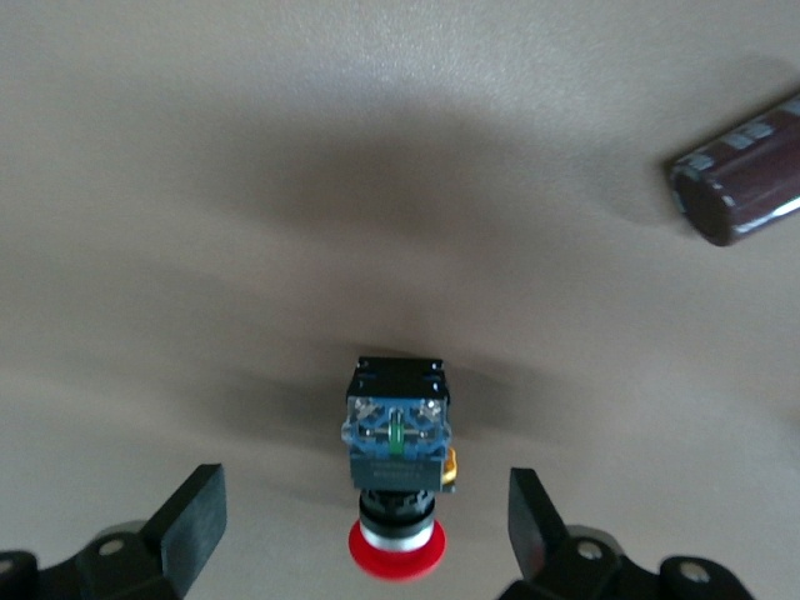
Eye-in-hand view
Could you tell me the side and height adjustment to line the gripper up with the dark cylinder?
10.2cm right and 9.6cm up
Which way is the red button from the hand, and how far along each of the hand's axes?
0.9cm right, 0.4cm down and 0.6cm forward
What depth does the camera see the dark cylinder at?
13.1cm
